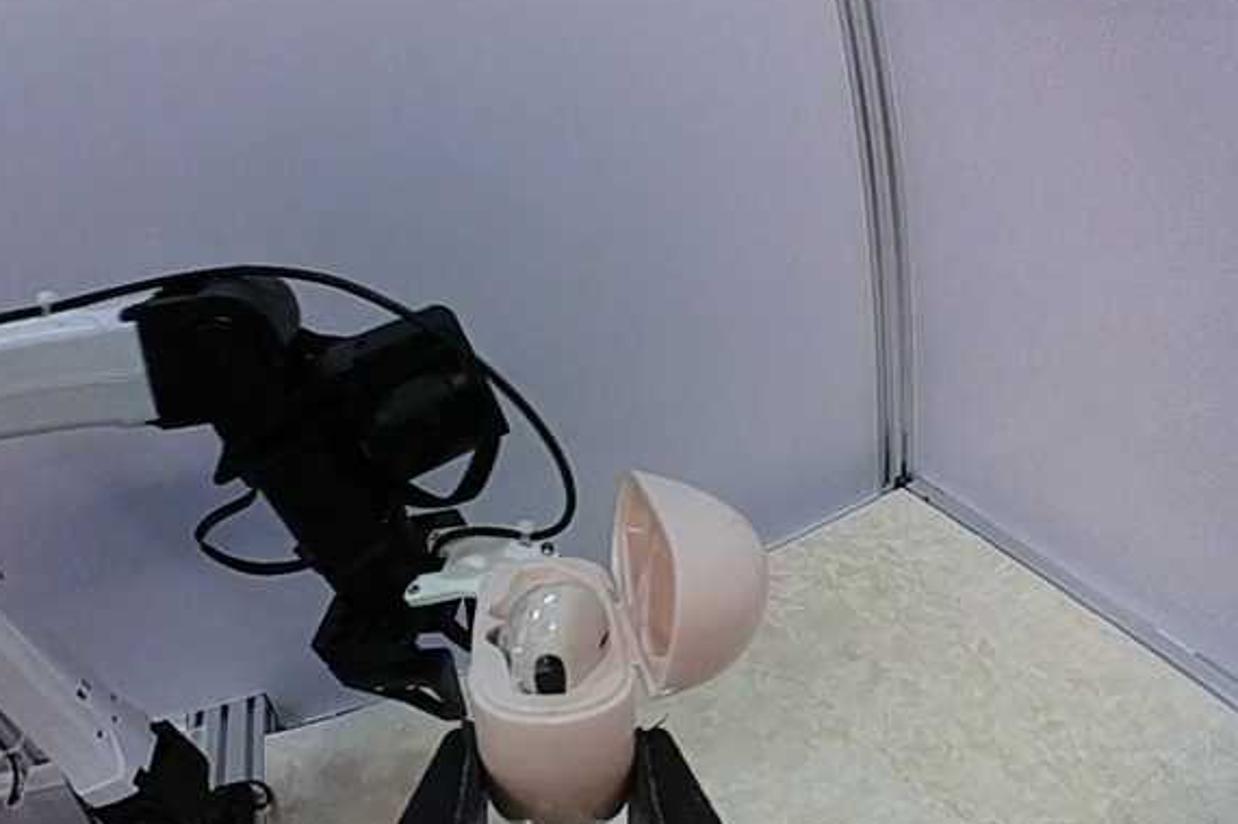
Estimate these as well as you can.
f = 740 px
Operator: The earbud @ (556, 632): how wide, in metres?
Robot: 0.014 m
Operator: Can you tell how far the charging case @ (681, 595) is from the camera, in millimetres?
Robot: 80 mm
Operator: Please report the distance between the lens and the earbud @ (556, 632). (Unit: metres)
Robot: 0.085 m
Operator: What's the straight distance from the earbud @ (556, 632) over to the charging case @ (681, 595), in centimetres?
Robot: 1.6 cm
